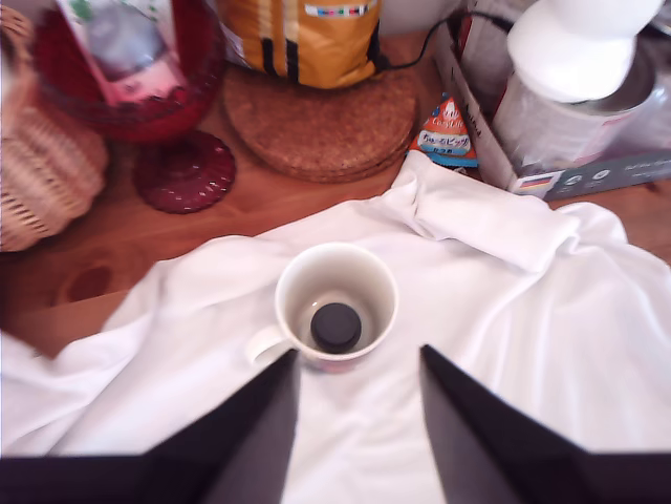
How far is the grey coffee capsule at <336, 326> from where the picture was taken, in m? About 0.352 m.
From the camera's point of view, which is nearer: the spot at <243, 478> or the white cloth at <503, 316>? The spot at <243, 478>.
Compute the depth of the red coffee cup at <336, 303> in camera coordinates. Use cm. About 36.6 cm.
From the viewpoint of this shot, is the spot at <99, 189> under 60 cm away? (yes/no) Yes.
